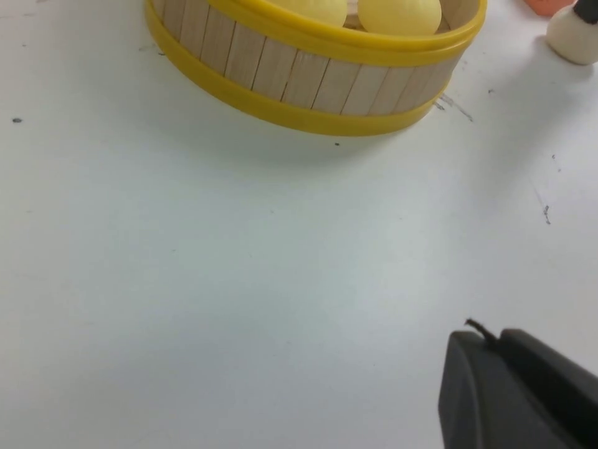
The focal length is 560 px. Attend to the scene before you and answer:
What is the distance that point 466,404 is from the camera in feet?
0.33

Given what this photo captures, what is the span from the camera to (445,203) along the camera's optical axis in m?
0.34

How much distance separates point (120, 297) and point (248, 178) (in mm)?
102

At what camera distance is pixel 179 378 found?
22.1cm

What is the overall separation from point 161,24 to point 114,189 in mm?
131

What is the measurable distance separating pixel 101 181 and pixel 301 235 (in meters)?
0.10

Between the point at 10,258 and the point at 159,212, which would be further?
the point at 159,212

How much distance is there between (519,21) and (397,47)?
0.995ft

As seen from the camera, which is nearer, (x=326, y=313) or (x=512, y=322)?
(x=326, y=313)

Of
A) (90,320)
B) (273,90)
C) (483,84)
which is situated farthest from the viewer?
(483,84)

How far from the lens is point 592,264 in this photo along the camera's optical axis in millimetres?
345

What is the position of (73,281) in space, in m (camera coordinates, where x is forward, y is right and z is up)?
(0.234, -0.096, -0.024)

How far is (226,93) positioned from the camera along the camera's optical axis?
336 millimetres

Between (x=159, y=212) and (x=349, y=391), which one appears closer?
(x=349, y=391)

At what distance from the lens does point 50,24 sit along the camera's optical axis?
1.110 feet

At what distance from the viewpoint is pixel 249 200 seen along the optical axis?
29.5 centimetres

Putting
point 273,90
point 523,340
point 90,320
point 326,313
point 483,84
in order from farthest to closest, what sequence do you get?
point 483,84 > point 273,90 > point 326,313 > point 90,320 > point 523,340

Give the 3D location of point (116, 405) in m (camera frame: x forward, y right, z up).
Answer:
(0.207, -0.068, -0.068)

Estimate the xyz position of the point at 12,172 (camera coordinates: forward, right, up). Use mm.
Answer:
(260, -135, 25)

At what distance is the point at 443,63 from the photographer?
348 millimetres

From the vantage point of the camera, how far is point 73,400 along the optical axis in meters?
0.20

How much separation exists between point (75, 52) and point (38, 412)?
21.8cm

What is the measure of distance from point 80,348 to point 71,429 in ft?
0.10
